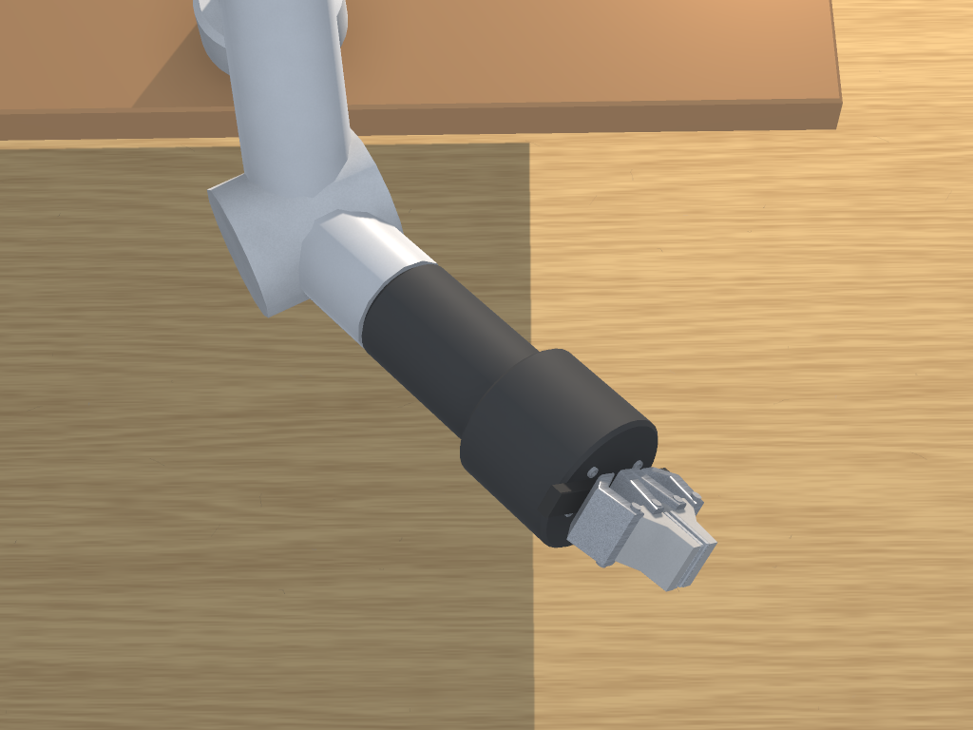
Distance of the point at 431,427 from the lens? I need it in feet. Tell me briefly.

Approximately 5.6ft.

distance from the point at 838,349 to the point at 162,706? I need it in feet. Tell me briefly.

Close to 2.3ft.

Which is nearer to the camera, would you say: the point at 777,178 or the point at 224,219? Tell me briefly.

The point at 224,219 is closer to the camera.

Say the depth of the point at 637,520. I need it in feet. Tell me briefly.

The point at 637,520 sits about 2.3ft away.

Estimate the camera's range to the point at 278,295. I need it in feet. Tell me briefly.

Around 2.7ft.

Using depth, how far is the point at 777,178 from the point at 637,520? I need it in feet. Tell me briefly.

Straight line: 3.8ft.

